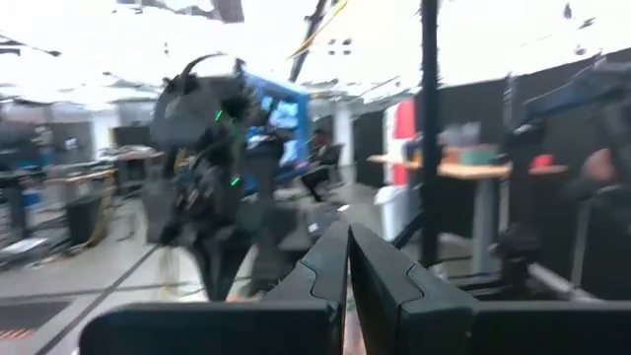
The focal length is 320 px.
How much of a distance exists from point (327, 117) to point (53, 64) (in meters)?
3.907

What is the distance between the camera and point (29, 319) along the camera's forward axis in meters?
2.267

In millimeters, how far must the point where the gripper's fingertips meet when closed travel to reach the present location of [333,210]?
1266

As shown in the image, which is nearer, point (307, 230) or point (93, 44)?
point (307, 230)

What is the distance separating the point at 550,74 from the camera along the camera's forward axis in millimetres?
2495

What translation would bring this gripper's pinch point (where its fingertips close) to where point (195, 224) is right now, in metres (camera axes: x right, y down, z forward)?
(-0.141, 0.028, 0.230)

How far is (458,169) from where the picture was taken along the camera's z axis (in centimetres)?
226.2

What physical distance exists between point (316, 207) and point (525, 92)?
2363mm

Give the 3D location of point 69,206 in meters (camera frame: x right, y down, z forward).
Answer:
(-2.884, 0.303, 3.659)

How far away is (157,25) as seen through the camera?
4.098m

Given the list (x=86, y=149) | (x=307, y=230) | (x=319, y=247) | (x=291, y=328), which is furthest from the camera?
(x=86, y=149)

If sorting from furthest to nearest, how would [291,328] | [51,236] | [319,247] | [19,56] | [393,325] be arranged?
1. [19,56]
2. [51,236]
3. [319,247]
4. [393,325]
5. [291,328]

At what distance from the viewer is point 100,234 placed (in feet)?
12.903

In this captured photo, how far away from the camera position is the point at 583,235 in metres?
2.244

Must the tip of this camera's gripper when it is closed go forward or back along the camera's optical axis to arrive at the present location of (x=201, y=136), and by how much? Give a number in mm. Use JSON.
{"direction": "forward", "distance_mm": 194}

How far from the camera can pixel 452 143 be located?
277.9 centimetres

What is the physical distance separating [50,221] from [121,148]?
4.610 feet

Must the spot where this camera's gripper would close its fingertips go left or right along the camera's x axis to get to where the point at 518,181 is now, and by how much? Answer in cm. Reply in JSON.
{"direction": "right", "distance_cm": 42.8}

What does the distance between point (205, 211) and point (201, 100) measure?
11.4cm

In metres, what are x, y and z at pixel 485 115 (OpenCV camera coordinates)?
(1.549, -0.599, 2.941)

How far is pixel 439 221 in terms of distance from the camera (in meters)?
0.713

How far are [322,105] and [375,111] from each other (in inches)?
34.39

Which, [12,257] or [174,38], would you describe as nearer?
[12,257]

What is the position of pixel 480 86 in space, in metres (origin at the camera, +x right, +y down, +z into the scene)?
(1.542, -0.895, 3.015)

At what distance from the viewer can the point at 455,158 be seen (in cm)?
256.0

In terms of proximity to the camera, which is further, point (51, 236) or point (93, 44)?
point (93, 44)

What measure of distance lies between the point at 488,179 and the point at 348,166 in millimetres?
3346
